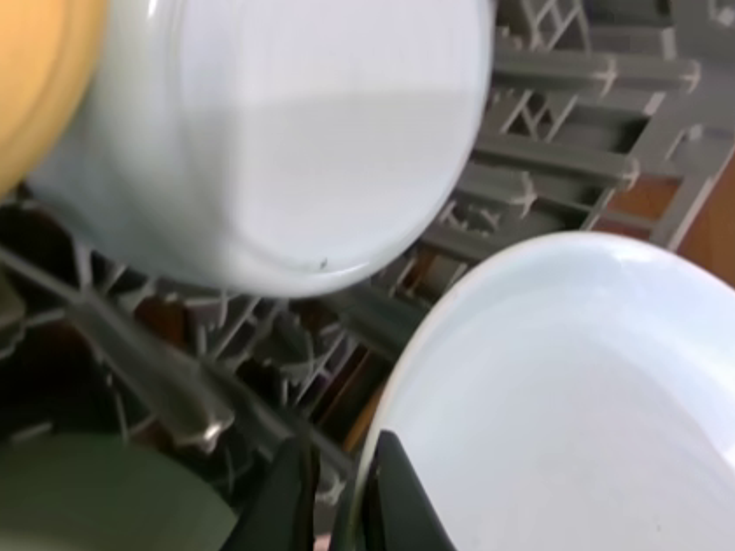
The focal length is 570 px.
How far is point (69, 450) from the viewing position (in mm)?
151

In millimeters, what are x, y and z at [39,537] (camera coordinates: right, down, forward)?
(-66, 53, 112)

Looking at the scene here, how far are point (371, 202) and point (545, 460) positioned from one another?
0.231ft

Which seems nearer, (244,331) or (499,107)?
(244,331)

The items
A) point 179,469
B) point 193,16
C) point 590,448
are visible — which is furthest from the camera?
point 179,469

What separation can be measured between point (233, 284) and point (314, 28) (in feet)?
0.176

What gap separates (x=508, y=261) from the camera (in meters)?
0.122

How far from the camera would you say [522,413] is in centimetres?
13.1

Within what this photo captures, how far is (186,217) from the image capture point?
0.102 metres

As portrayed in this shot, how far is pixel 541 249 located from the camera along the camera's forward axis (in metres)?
0.125

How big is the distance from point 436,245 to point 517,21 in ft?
0.396

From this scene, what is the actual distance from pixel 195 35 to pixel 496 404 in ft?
0.318

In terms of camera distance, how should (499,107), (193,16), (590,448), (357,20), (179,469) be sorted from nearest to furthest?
(193,16) < (357,20) < (590,448) < (179,469) < (499,107)

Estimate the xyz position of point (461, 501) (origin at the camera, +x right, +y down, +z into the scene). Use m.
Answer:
(0.019, 0.047, 0.119)

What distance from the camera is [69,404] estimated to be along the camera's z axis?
176 mm

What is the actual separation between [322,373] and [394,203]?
13.3 cm

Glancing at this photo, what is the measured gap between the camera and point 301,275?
0.124 metres

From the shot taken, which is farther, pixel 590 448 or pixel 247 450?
pixel 247 450

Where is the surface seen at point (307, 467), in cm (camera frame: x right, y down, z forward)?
(-0.9, 2.8, 8.4)

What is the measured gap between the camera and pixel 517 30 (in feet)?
0.925

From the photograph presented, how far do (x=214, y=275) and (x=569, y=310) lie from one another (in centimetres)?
8.3

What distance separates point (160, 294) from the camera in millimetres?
184

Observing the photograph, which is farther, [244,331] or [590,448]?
[244,331]
